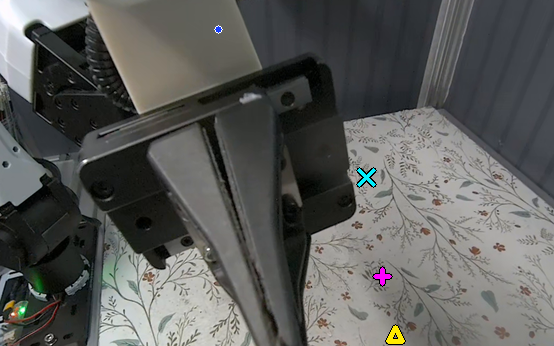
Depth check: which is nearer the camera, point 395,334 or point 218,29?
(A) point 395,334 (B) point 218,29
B
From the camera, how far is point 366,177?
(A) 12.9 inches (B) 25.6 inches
B
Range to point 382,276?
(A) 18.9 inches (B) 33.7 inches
A
